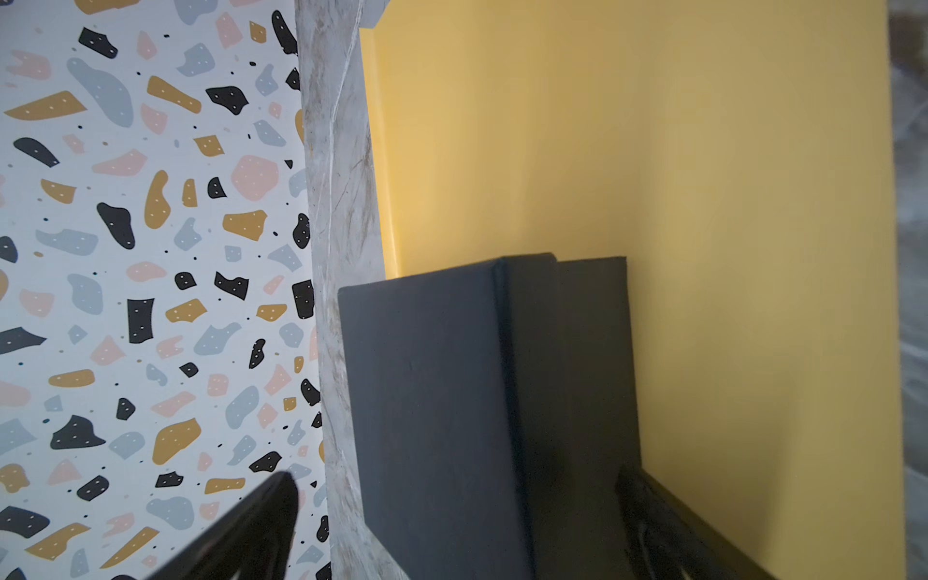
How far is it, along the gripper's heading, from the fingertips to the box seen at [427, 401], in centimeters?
2.5cm.
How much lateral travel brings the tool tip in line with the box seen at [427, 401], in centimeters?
Left: 1.1cm.
